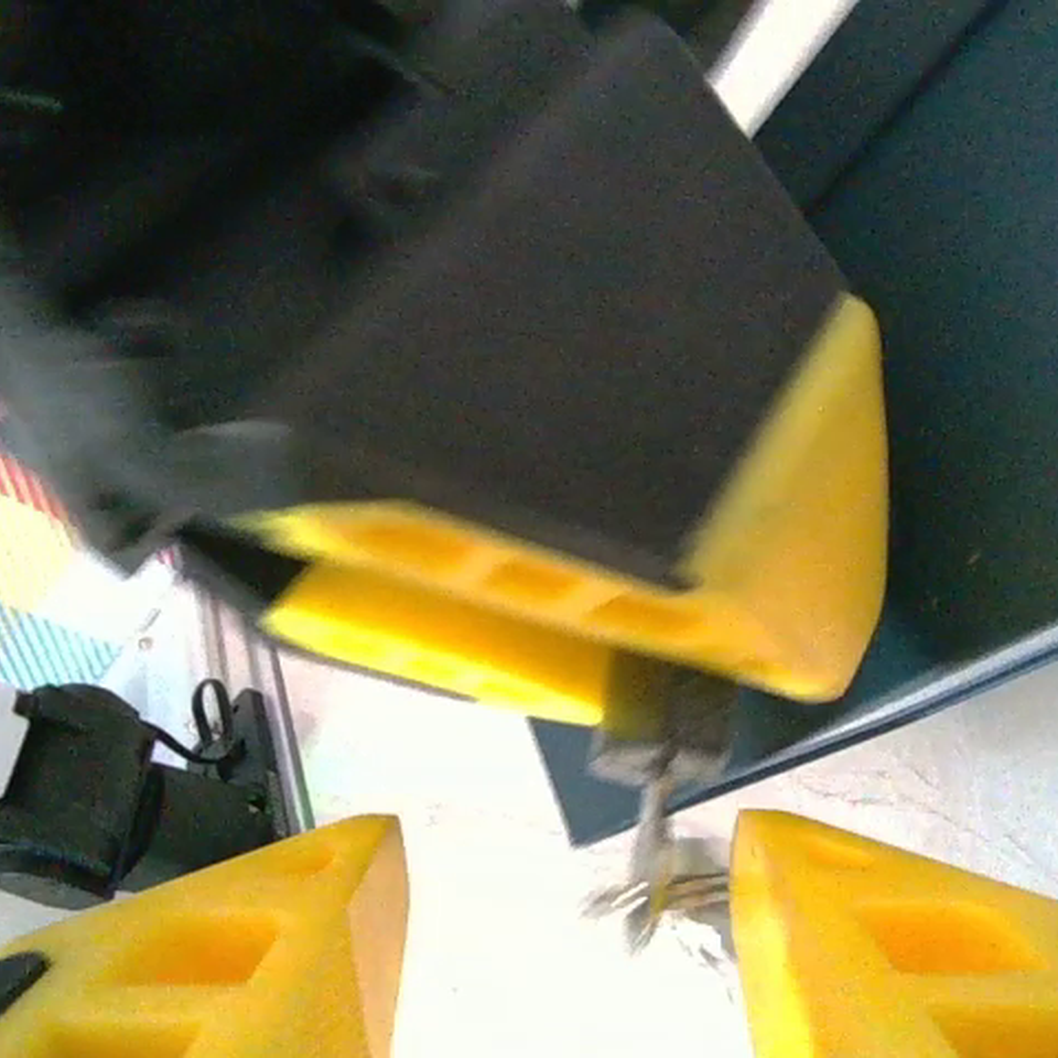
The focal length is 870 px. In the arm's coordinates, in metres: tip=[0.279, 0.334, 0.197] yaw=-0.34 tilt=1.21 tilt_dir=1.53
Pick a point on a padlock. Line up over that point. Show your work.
Padlock: at (671, 715)
Where the gripper would land: (1044, 1031)
Gap right in the image ~ 0.015 m, ignoring height (the point only appears left of the landing spot because of the viewpoint)
Gap up in the image ~ 0.012 m
Image right, in the arm's axes = (cos(yaw), sin(yaw)) = (cos(-0.34), sin(-0.34)) = (0.943, -0.333)
Image up, in the arm's axes = (-sin(yaw), cos(yaw)) = (0.333, 0.943)
Move = gap right * image right + gap up * image up = 0.015 * (0.943, -0.333) + 0.012 * (0.333, 0.943) = (0.018, 0.006) m
New position = tip + move = (0.279, 0.334) + (0.018, 0.006) = (0.297, 0.340) m
Length of the move = sqrt(0.018**2 + 0.006**2) = 0.019 m
Lined up before the move (within 0.02 m)? 0.019 < 0.02, so yes
